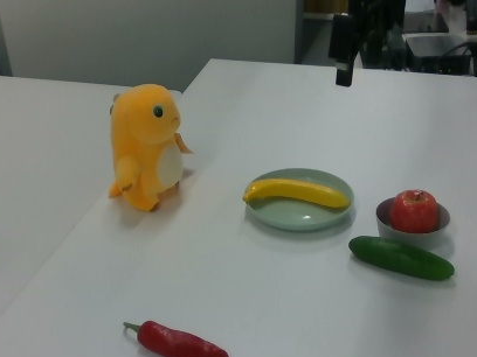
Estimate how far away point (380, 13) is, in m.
0.97
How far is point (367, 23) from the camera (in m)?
0.96
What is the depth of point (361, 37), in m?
0.96
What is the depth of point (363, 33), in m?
0.96
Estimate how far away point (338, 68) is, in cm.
98.0
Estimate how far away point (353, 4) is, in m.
0.94
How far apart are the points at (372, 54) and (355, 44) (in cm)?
9.9
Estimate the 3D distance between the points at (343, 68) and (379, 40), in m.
0.10
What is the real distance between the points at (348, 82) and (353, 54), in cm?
4.1
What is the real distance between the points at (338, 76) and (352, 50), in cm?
4.0
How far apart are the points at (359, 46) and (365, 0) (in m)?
0.06
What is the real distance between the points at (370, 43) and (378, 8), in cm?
7.2
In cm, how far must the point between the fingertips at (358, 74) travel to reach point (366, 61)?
4.4
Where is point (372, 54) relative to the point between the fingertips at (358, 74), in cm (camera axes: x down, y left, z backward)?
-3.4, -2.5, -1.8
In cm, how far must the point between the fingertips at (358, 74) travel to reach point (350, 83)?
5.0
